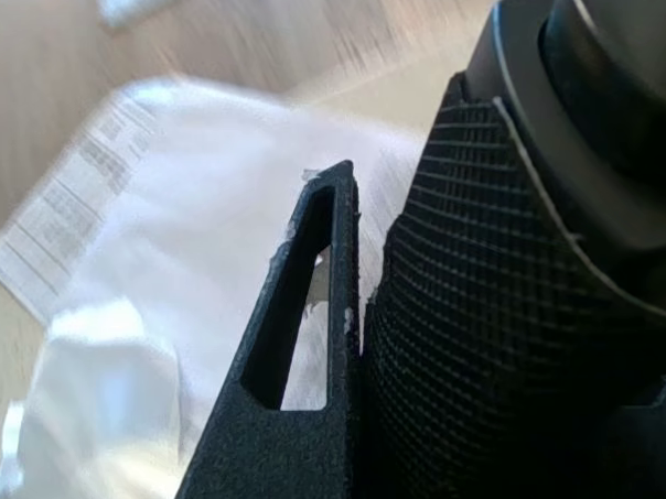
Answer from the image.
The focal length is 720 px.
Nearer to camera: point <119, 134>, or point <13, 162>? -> Point <119, 134>
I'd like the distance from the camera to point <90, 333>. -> 473 millimetres
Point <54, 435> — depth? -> 452 millimetres
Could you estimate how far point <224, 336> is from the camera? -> 476 millimetres
